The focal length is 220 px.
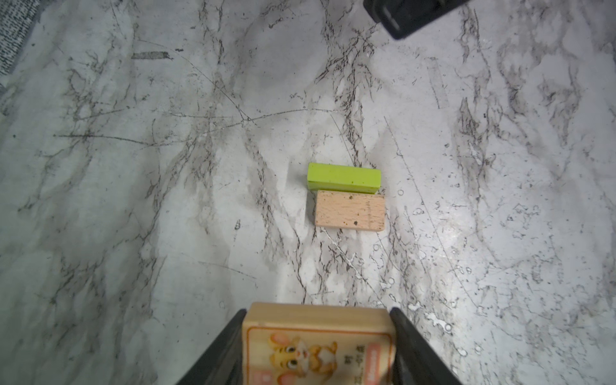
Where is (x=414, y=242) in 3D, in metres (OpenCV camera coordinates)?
(0.087, 0.037, 0.193)

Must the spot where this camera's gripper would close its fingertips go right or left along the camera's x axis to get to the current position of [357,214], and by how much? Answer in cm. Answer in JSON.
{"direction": "right", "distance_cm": 3.6}

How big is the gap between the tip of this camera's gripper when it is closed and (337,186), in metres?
0.11

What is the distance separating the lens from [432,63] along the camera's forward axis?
23.0cm

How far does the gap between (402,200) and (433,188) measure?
1.26 inches

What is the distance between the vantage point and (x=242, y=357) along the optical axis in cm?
8.3

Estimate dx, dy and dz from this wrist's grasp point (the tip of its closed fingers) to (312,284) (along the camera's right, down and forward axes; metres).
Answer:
(-0.003, 0.020, 0.093)

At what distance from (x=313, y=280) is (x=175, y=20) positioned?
0.31 metres

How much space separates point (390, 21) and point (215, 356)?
0.401 ft

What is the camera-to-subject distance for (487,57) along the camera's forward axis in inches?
9.11

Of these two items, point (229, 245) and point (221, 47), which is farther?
point (221, 47)

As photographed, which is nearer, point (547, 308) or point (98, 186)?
point (547, 308)

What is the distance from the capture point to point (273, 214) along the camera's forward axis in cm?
20.0

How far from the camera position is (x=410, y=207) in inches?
7.85

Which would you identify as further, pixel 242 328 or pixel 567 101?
pixel 567 101

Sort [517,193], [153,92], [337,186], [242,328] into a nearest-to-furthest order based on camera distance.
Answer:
[242,328] → [337,186] → [517,193] → [153,92]

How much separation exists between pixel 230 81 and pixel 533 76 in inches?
12.56

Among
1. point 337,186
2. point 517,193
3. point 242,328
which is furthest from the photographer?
point 517,193

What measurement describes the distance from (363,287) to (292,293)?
6.1 cm

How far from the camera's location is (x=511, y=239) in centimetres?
19.2

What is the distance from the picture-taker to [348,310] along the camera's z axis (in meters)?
0.09

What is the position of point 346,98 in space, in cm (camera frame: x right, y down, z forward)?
(3.1, -9.5, 22.3)

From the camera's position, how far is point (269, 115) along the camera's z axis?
22.0cm

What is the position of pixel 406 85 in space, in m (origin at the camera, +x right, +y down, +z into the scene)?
(0.093, -0.110, 0.225)

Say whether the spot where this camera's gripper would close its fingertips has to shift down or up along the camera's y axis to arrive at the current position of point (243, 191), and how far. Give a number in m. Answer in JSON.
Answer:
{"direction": "up", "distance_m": 0.056}

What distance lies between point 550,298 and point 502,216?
2.82 inches

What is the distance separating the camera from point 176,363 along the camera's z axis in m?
0.18
